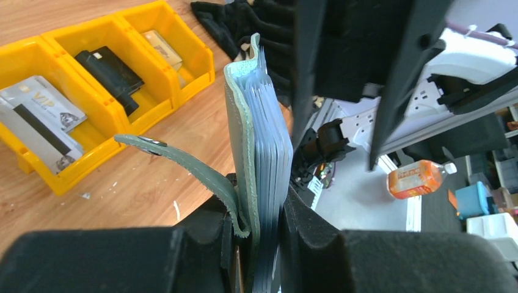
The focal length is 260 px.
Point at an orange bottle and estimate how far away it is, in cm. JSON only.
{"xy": [416, 179], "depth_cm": 83.4}
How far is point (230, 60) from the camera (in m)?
0.682
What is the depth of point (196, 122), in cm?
54.6
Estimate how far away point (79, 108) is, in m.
0.403
